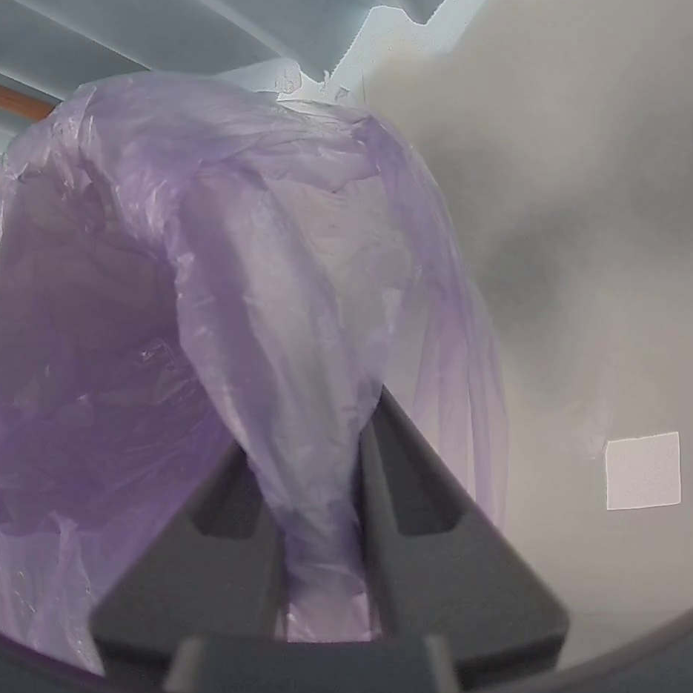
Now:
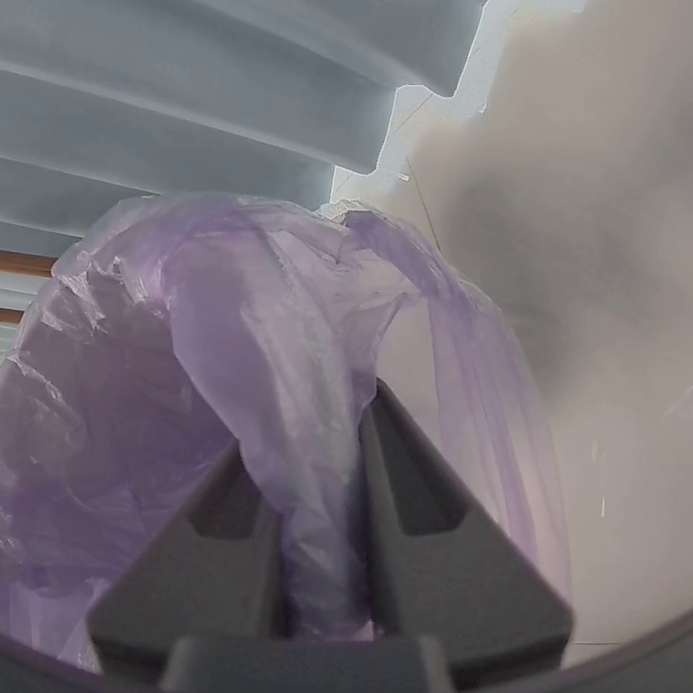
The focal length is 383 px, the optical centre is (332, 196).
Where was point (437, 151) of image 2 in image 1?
[394, 76]
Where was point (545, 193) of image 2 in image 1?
[486, 136]
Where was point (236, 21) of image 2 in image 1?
out of view
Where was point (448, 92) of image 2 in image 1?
[422, 21]
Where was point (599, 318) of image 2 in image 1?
[507, 265]
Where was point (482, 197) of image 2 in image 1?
[424, 127]
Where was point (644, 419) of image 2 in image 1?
[527, 373]
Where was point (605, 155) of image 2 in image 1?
[554, 115]
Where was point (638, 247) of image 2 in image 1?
[561, 207]
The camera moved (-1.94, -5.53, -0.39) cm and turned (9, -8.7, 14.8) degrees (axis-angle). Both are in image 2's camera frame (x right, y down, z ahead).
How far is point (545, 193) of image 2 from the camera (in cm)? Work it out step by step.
In image 1: (486, 136)
Lens distortion: too large to triangulate
Depth by eye ≈ 42.4 cm
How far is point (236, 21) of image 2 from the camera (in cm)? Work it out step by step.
In image 1: out of view, so can't triangulate
Depth by eye ≈ 47.8 cm
